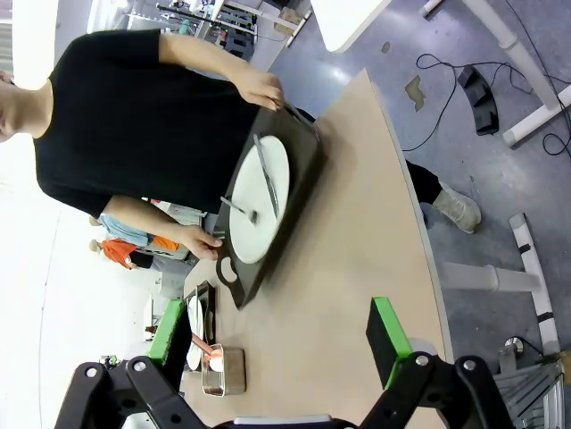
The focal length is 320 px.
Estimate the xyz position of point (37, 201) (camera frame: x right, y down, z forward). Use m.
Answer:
(-3.735, -0.270, 3.809)

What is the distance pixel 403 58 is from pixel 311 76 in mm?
1082

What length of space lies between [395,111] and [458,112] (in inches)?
16.05

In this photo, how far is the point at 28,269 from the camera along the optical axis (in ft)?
11.513

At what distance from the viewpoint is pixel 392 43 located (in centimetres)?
165.7

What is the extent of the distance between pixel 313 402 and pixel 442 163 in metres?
1.182

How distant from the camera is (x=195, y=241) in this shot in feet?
2.768

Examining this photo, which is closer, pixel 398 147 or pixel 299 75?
pixel 398 147

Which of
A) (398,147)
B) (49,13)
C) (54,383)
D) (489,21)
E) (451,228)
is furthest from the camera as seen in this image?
(54,383)

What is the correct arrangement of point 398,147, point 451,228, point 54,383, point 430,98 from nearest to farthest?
1. point 398,147
2. point 451,228
3. point 430,98
4. point 54,383

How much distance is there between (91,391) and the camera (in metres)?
0.074

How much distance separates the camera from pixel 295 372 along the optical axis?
506 millimetres

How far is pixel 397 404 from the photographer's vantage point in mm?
75

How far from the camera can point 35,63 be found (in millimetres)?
2848

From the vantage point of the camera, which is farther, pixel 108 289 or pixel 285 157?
pixel 108 289

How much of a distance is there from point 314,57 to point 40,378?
5.189 meters

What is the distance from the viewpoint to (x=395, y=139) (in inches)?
16.10

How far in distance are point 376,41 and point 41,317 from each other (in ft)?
16.426

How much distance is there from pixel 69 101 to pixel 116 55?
15.1 cm

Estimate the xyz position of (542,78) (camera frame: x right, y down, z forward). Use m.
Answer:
(0.759, -0.419, 0.671)

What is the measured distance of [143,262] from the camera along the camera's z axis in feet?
14.333

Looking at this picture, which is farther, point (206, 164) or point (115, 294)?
point (115, 294)

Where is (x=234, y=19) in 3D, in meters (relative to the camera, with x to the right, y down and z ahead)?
(-0.705, -2.704, 3.748)
